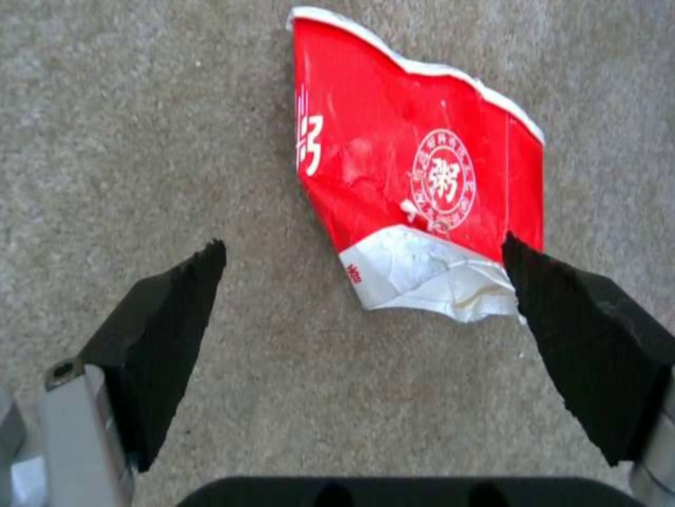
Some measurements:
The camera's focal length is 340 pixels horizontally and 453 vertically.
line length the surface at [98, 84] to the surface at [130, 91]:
1.3 centimetres
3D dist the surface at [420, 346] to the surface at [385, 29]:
14.2 centimetres
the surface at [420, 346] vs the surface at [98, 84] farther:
The surface at [420, 346]
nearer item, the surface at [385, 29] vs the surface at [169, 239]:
The surface at [169, 239]
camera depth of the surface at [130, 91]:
15.5 centimetres
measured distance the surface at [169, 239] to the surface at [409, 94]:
13.1 centimetres
